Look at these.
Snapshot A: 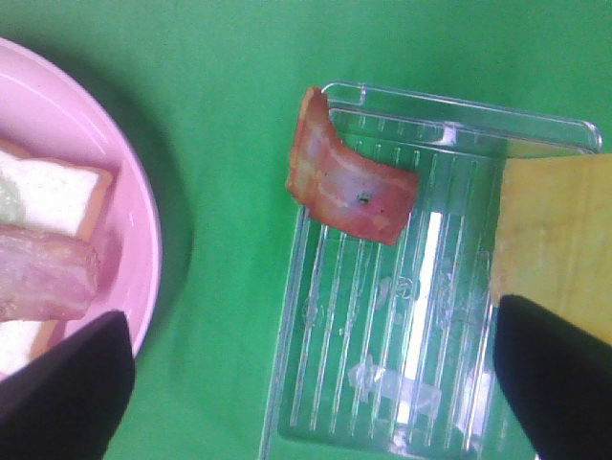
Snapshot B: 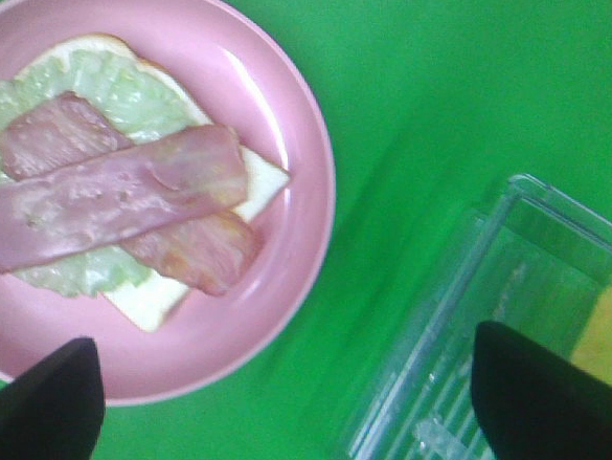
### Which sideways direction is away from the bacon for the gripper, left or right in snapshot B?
right

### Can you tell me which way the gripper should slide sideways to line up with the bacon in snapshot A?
left

